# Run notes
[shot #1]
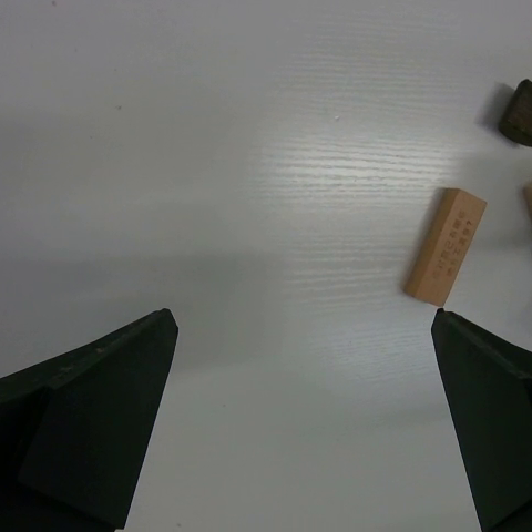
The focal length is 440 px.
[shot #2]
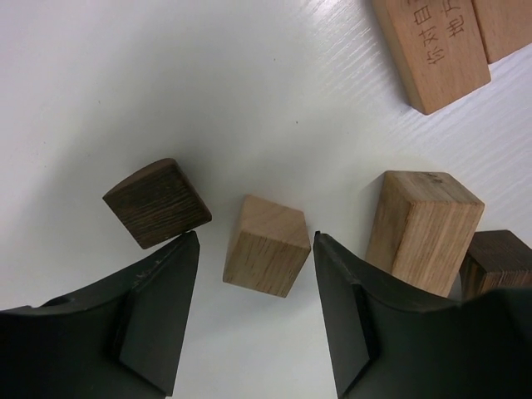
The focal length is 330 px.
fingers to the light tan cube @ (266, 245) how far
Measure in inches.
0.9 in
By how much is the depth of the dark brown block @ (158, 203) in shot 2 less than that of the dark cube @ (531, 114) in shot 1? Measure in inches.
5.4 in
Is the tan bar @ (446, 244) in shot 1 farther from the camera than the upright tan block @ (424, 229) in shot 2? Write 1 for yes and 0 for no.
1
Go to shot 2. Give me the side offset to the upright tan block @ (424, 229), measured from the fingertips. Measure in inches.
right 2.6 in
